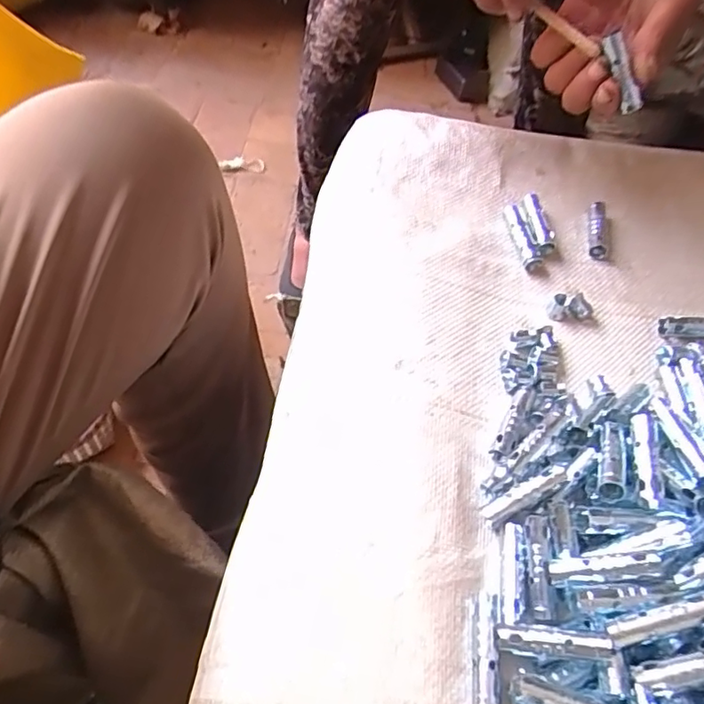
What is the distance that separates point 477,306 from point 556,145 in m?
0.155

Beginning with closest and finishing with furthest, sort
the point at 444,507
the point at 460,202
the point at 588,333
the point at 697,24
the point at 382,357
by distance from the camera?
the point at 444,507 → the point at 382,357 → the point at 588,333 → the point at 460,202 → the point at 697,24

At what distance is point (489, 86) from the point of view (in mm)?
1327

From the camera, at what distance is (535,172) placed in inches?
14.97

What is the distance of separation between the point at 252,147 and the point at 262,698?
103.8 centimetres

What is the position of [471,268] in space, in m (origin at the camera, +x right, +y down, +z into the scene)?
(0.069, -0.049, 0.331)

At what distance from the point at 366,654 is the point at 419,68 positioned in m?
1.310

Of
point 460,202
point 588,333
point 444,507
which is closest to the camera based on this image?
point 444,507

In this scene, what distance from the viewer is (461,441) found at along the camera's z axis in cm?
27.5

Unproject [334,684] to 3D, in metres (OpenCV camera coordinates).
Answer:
(-0.007, 0.125, 0.216)

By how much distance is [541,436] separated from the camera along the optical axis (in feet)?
0.868

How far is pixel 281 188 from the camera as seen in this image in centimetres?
104.4

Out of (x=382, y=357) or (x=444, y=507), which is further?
(x=382, y=357)

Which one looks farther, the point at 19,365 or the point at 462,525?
the point at 19,365

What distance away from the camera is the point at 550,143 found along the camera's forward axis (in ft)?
1.287

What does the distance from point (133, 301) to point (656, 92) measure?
48.13 inches

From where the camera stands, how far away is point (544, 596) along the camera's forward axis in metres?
0.235

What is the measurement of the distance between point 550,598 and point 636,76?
269 mm

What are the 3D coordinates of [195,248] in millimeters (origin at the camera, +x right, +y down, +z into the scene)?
(-103, -68, 376)

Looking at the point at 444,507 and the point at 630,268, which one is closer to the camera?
the point at 444,507

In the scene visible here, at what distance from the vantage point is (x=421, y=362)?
0.287 metres

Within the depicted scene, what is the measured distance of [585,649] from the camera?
215mm

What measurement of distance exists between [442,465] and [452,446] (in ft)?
0.041
